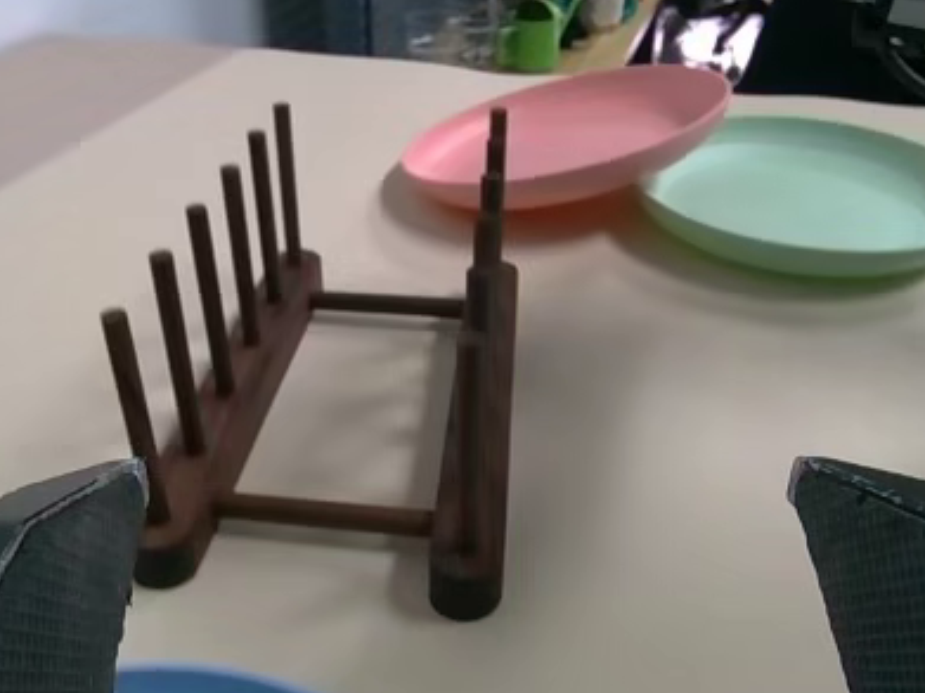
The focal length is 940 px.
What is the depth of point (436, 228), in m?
0.511
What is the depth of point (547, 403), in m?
0.373
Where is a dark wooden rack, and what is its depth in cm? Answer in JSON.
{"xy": [197, 471], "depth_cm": 32.4}
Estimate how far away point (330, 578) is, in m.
0.298
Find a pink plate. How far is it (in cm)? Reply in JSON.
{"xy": [590, 133], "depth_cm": 59.3}
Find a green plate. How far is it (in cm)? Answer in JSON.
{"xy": [786, 195], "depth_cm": 52.8}
